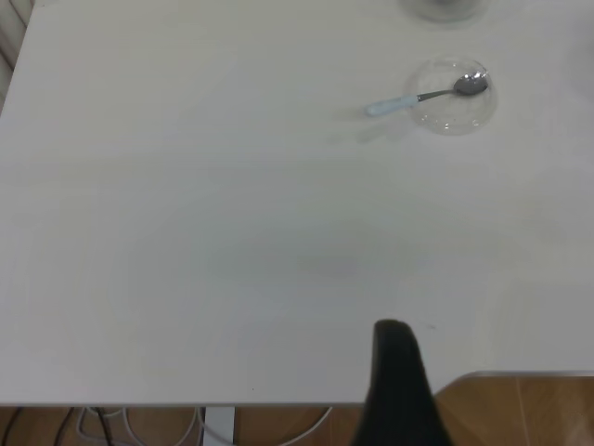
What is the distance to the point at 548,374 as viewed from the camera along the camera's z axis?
0.45 m

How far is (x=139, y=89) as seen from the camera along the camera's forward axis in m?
0.59

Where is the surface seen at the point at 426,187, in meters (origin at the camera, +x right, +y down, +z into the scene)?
(0.114, -0.039, 0.526)

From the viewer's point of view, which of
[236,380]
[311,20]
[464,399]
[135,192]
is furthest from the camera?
[464,399]

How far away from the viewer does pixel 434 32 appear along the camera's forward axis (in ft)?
1.99

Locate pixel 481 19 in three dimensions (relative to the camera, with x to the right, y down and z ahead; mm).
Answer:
(189, -223, 610)

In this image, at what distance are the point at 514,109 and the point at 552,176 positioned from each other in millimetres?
79

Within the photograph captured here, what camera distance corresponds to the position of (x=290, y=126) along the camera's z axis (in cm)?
56.2

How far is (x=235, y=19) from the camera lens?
2.048ft

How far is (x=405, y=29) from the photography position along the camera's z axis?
1.998 feet

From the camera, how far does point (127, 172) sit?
0.55m

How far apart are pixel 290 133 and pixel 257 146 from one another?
35 mm

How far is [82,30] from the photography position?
62.5 cm

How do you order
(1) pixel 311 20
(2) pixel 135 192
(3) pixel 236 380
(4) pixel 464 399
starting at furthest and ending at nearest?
(4) pixel 464 399, (1) pixel 311 20, (2) pixel 135 192, (3) pixel 236 380

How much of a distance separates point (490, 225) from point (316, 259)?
15.7cm

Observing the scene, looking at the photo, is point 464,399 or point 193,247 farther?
point 464,399

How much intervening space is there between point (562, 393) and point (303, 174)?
0.99 meters

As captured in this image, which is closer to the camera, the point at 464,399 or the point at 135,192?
the point at 135,192

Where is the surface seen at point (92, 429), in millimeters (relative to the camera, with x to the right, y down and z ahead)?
(-463, 439, 1259)

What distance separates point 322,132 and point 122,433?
960 millimetres

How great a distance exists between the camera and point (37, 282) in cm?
50.2

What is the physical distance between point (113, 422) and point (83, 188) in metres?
0.87

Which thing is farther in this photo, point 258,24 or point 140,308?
point 258,24
